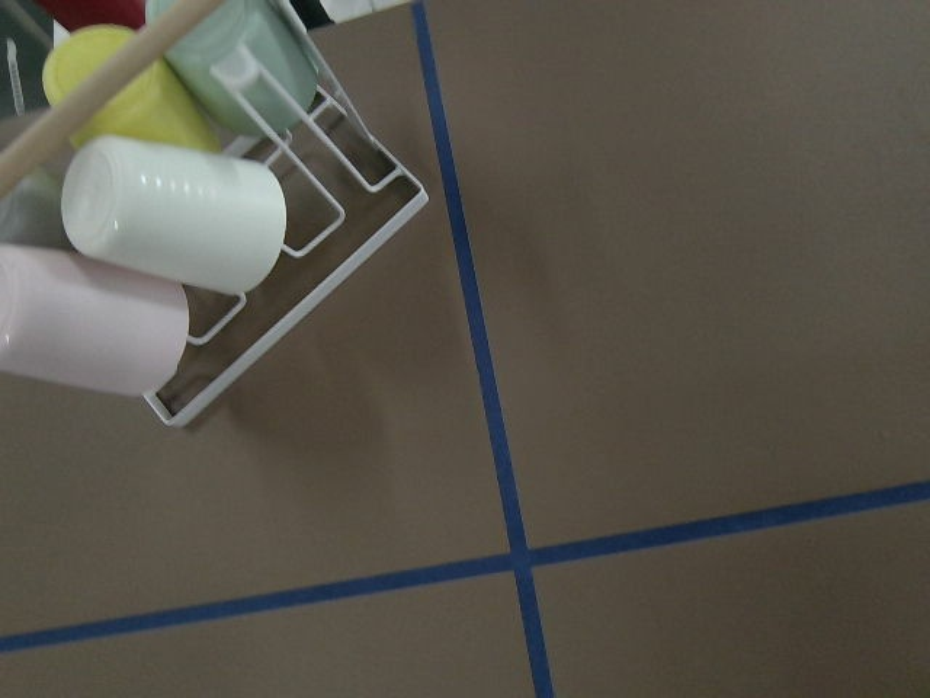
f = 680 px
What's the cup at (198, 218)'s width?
~6.2 cm

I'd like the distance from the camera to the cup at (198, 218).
~32.3 cm

